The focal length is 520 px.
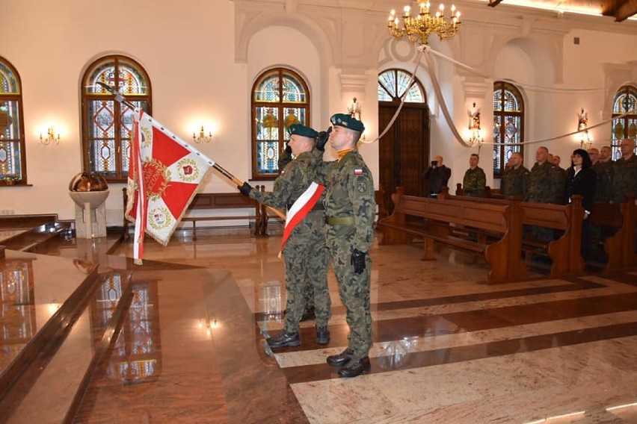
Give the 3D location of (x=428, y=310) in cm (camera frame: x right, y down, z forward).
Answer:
(97, 88, 461)

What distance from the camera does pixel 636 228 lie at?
21.9 feet

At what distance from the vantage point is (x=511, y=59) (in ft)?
39.9

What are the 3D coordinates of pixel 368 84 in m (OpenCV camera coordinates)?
(1.01, -2.60, 10.56)

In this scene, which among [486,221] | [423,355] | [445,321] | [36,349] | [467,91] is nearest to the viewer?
[36,349]

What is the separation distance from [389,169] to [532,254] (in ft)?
16.8

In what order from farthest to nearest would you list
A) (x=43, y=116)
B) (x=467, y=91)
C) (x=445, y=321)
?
(x=467, y=91) → (x=43, y=116) → (x=445, y=321)

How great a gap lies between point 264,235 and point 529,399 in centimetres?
687

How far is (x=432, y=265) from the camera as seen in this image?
670 cm

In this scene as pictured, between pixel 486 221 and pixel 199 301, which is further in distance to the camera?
pixel 486 221

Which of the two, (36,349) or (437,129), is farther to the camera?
(437,129)

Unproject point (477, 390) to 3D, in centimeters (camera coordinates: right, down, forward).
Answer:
(91, 103, 297)

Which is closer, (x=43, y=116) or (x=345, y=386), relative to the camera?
(x=345, y=386)

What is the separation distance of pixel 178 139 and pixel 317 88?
7.31 metres

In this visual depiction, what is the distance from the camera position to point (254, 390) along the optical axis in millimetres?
2955

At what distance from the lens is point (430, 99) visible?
11930mm

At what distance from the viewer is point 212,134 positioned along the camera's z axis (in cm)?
980

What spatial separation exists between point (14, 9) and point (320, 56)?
5.54 meters

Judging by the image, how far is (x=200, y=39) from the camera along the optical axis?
9.61 m

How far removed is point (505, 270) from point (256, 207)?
5025mm

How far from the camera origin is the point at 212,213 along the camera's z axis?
996 centimetres

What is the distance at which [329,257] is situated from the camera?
3707mm

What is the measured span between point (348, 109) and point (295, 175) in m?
7.10
